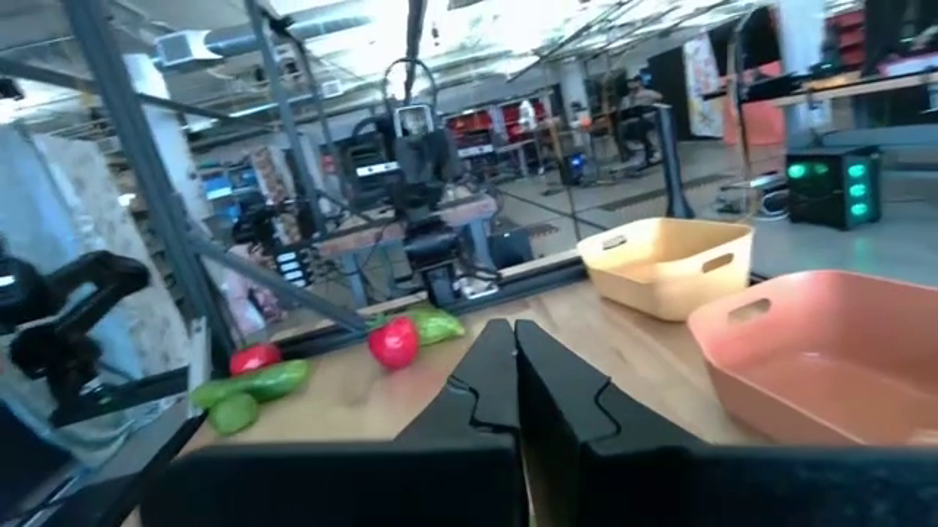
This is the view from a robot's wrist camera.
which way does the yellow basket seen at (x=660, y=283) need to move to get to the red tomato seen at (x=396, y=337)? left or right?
left
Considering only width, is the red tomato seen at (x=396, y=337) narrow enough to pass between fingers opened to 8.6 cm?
Yes.
